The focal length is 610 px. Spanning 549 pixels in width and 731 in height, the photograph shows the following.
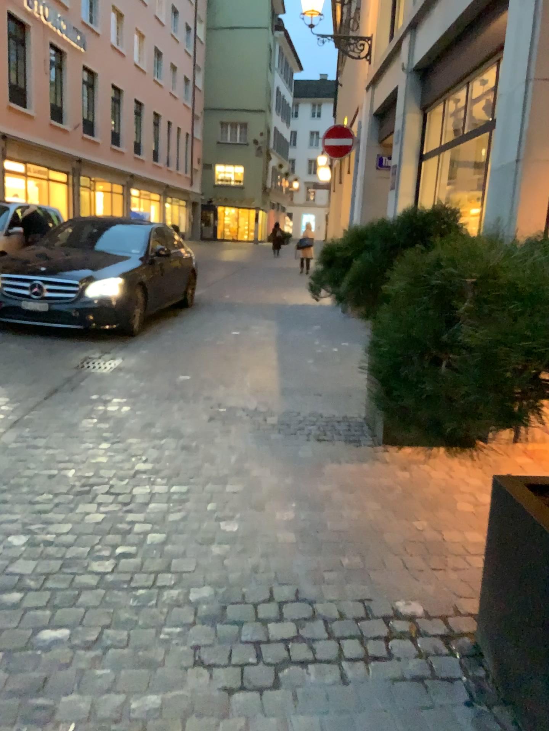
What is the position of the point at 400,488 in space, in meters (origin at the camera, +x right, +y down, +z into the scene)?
(0.66, 0.68, 3.19)

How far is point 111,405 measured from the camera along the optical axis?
4.57m

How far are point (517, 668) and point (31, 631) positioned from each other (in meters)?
1.49

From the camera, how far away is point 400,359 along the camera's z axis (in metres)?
1.51

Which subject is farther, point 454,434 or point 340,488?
point 340,488

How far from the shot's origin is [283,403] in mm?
4699

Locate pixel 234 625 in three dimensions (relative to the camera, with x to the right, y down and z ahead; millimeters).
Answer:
(-131, 902, 2059)

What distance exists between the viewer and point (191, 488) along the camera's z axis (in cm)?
315

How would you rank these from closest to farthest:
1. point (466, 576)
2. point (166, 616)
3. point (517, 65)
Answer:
1. point (166, 616)
2. point (466, 576)
3. point (517, 65)

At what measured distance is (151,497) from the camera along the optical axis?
9.93ft

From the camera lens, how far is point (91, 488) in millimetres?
3104

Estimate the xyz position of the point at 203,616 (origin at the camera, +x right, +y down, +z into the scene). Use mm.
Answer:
(-241, 890, 2100)

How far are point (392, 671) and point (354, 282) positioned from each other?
238 centimetres

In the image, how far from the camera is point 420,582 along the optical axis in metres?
2.34

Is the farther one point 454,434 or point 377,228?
point 377,228

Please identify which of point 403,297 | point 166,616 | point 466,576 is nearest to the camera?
point 403,297

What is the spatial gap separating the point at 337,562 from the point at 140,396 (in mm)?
2737

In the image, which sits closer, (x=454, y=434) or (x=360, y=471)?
(x=454, y=434)

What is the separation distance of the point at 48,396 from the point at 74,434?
0.99 metres

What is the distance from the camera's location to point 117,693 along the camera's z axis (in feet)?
5.69

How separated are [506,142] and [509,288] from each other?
9.83ft

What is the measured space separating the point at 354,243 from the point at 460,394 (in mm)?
2691

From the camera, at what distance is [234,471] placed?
133 inches
